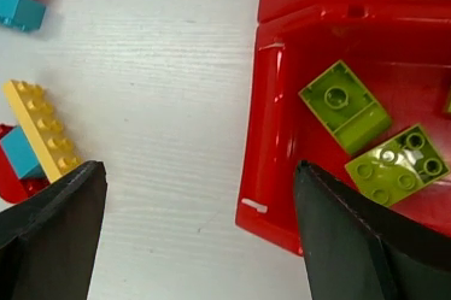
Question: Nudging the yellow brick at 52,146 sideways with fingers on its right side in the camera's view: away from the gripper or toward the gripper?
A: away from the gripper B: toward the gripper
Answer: A

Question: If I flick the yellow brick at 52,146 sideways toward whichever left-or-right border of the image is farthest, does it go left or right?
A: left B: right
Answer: B

